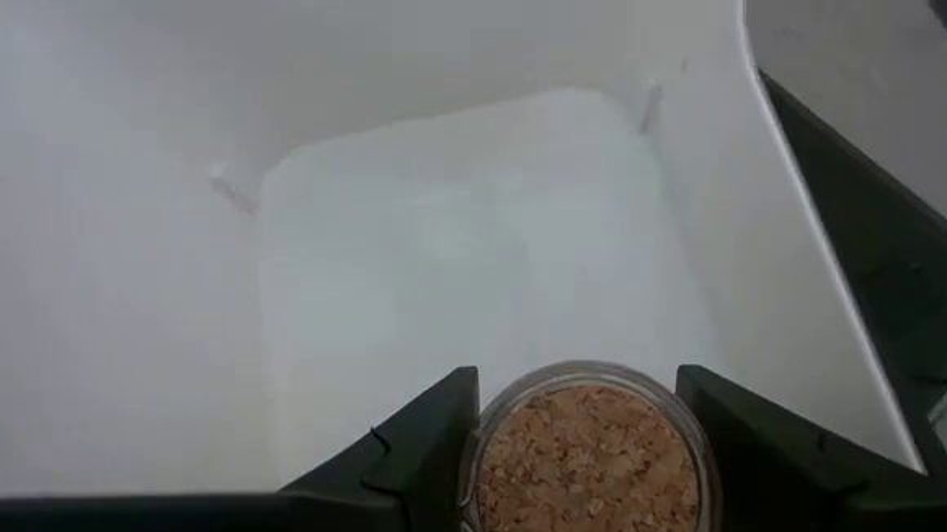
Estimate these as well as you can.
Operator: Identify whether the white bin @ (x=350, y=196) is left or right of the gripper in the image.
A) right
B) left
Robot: B)
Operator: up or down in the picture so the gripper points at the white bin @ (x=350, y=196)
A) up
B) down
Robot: A)
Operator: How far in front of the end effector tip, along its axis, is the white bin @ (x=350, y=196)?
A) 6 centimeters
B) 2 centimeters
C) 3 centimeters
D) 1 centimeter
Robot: A)
